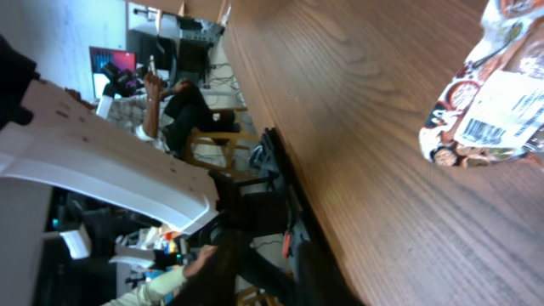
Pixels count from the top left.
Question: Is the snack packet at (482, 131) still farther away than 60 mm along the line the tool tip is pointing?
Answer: yes

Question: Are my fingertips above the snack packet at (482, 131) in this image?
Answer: no

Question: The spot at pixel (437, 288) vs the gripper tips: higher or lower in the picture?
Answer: lower

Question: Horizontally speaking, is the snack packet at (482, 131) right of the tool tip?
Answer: yes

